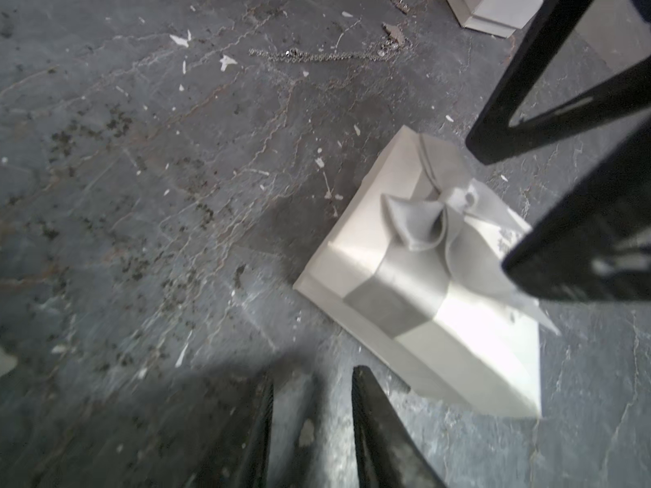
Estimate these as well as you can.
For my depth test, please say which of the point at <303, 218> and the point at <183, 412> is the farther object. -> The point at <303, 218>
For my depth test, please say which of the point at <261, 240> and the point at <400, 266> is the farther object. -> The point at <261, 240>
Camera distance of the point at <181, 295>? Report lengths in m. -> 0.099m
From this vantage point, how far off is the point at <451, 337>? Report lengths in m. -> 0.085m
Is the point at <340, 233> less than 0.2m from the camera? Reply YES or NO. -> YES
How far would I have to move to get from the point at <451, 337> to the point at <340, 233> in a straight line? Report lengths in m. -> 0.044m
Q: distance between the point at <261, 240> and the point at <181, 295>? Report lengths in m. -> 0.037m
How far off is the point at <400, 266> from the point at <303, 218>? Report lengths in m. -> 0.058m
